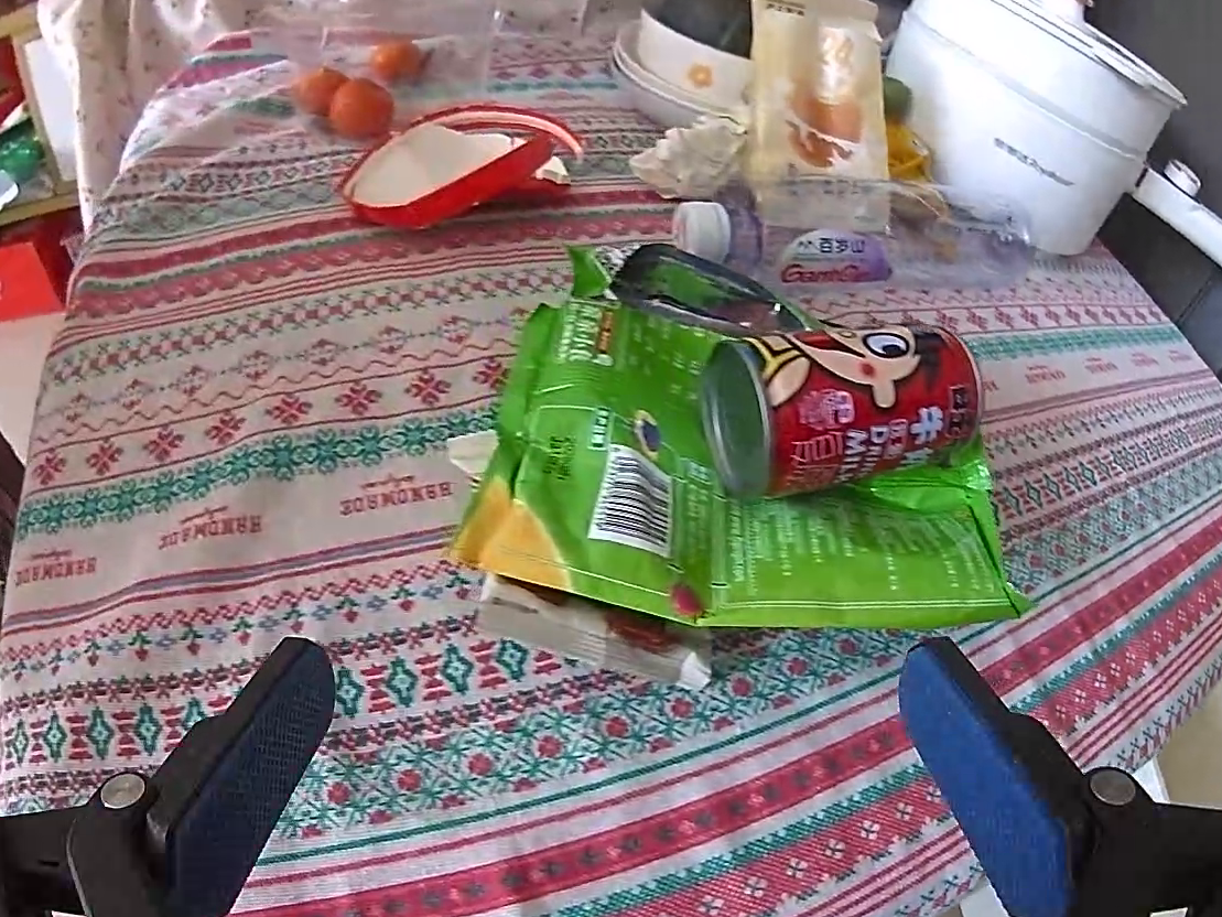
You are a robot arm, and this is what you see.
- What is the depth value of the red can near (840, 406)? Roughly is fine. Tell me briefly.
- 19 cm, roughly.
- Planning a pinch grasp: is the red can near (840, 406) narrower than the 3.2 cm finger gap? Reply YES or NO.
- NO
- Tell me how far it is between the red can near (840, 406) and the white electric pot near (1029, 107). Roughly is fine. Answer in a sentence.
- The distance is about 34 cm.
